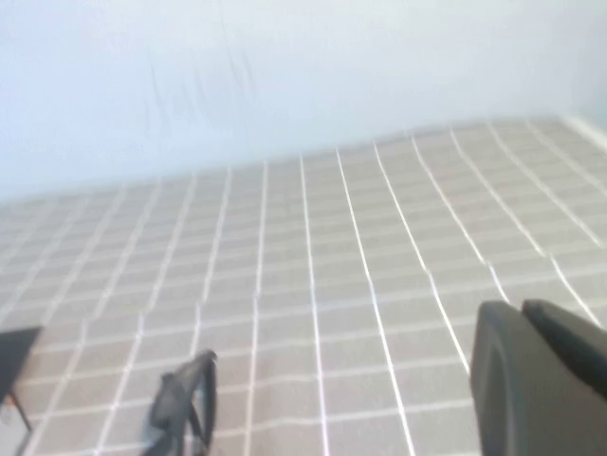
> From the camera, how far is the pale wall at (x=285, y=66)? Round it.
73 cm
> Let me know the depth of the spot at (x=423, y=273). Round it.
50 cm
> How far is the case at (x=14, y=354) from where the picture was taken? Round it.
41 cm
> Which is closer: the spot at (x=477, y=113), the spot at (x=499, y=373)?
the spot at (x=499, y=373)
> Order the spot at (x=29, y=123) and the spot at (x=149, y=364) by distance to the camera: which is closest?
the spot at (x=149, y=364)
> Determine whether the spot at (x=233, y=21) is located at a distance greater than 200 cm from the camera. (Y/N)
N
